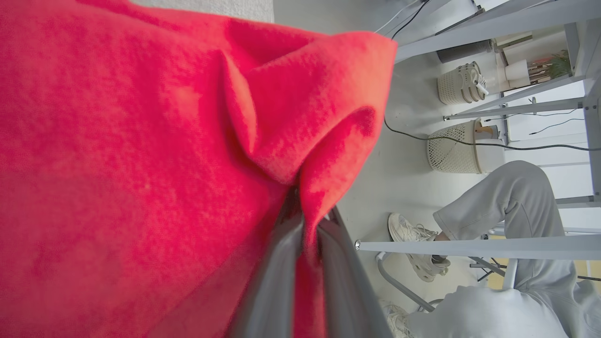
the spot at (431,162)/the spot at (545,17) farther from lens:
The spot at (431,162).
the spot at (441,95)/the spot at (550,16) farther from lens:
The spot at (441,95).
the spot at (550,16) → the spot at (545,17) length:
0.9 centimeters.
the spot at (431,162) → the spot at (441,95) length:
55.0 centimeters.
